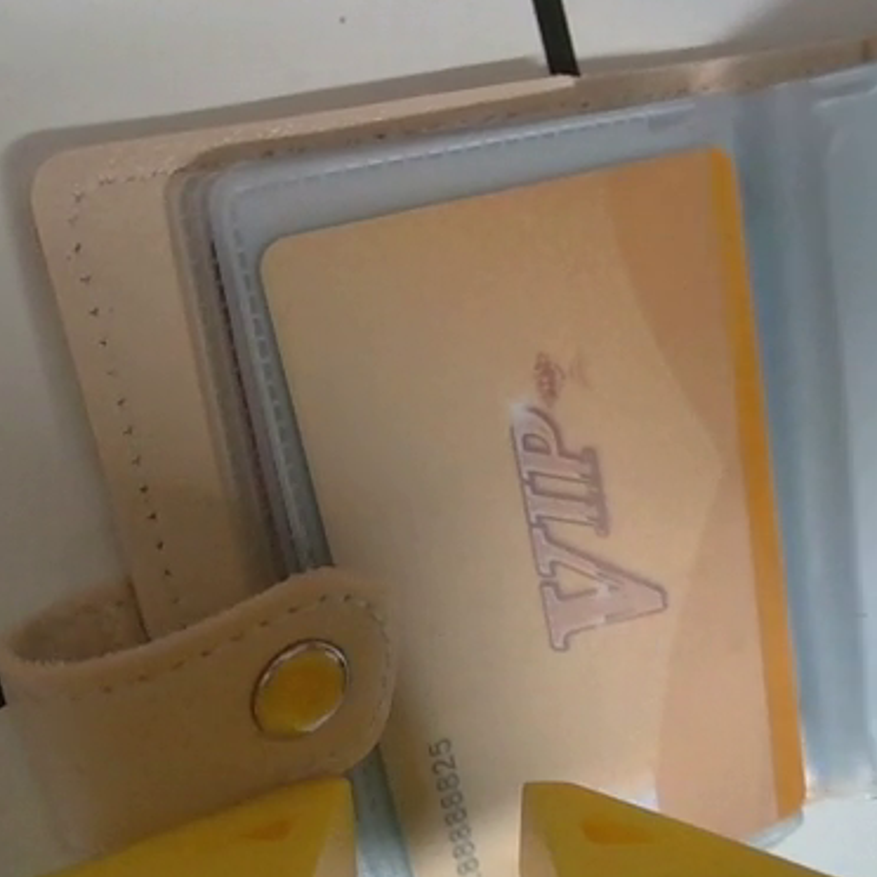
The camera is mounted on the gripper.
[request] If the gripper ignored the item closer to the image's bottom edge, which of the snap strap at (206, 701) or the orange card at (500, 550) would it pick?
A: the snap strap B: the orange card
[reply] B
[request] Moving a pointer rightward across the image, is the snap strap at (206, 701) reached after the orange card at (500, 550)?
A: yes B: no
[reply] B
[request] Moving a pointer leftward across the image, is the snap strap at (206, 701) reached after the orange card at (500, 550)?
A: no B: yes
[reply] B
